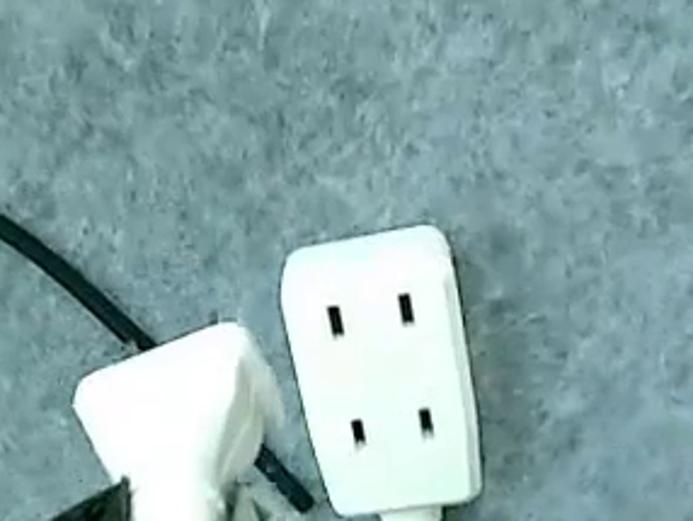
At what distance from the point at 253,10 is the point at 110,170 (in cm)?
3.8

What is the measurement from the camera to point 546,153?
7.91 inches

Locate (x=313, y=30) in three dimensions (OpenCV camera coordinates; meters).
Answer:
(-0.006, -0.040, 0.196)

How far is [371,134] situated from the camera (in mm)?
200

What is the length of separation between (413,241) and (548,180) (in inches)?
1.10

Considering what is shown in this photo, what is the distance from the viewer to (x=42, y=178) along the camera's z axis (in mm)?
202

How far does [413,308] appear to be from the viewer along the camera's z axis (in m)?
0.189

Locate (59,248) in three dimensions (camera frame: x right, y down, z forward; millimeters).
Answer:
(-54, -3, 205)

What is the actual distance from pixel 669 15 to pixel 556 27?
0.018 metres

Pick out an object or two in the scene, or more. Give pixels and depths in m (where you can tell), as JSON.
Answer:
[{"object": "white two-prong plug", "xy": [175, 422]}, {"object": "white outlet block", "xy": [381, 376], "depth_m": 0.192}]

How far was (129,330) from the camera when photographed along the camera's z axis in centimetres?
20.6

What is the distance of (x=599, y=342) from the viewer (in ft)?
0.686

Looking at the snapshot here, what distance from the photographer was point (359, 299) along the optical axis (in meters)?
0.189

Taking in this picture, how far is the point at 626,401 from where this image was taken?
0.695ft
